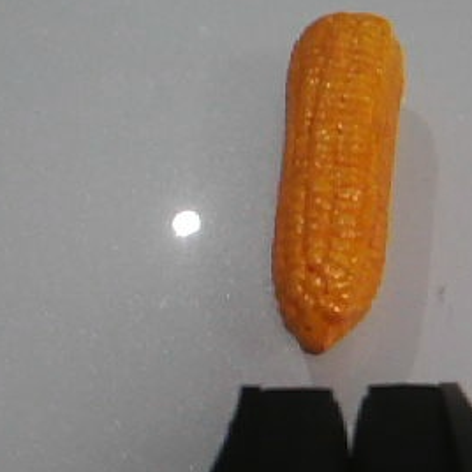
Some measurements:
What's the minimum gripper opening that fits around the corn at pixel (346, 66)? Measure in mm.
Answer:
Roughly 38 mm.
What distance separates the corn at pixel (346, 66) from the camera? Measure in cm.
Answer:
Roughly 31.4 cm.
